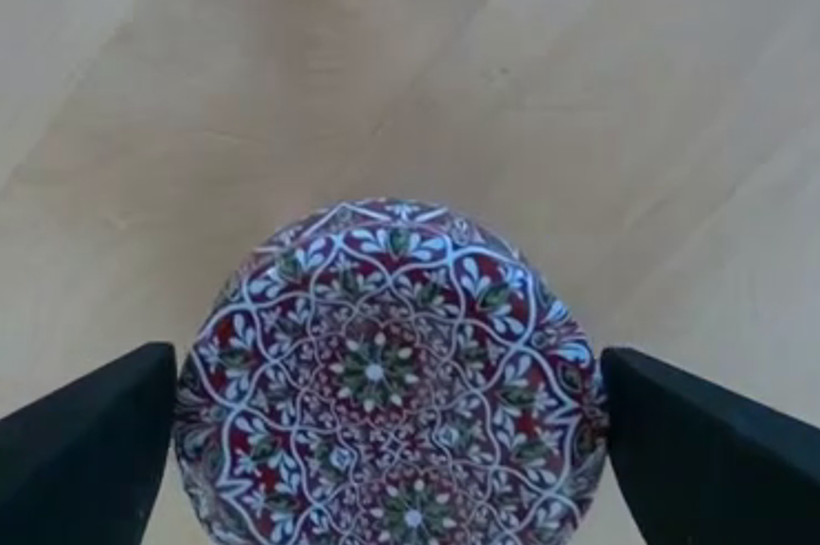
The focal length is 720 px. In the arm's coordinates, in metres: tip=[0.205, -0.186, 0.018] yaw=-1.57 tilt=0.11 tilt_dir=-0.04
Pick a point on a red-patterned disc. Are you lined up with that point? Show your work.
Red-patterned disc: pixel (391, 408)
Where the gripper would land: (383, 375)
Error right in the picture ≈ 0.000 m
Error up in the picture ≈ 0.000 m
Picture right, in the arm's axes = (cos(yaw), sin(yaw)) = (cos(-1.57), sin(-1.57)) = (0.001, -1.000)
Picture up, in the arm's axes = (-sin(yaw), cos(yaw)) = (1.000, 0.001)
Move = error right × picture right + error up × picture up = 0.000 × (0.001, -1.000) + 0.000 × (1.000, 0.001) = (0.000, 0.000) m
New position = tip + move = (0.205, -0.186) + (0.000, 0.000) = (0.205, -0.186) m
Length of the move = √(0.000² + 0.000²) = 0.000 m
Lined up (within 0.02 m)? 0.000 < 0.02, so yes
